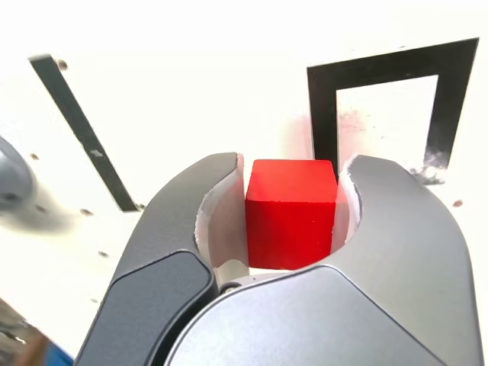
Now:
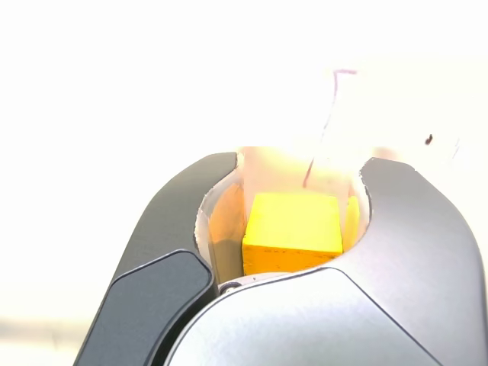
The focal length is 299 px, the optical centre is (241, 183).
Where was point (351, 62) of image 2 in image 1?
out of view
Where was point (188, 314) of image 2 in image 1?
on the gripper
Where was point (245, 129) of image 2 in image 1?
out of view
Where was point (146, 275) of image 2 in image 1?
on the gripper
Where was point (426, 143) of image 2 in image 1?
out of view
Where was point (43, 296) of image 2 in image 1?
out of view
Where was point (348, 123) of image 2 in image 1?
out of view
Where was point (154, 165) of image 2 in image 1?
out of view
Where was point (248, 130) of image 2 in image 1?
out of view
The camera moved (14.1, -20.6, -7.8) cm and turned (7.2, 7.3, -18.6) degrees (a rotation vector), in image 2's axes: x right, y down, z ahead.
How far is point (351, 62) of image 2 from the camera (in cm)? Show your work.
In image 1: out of view, so can't triangulate
Depth ≈ 13.2 cm
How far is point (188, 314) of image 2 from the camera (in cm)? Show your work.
In image 1: it moves with the camera, so can't triangulate
Depth ≈ 6.3 cm
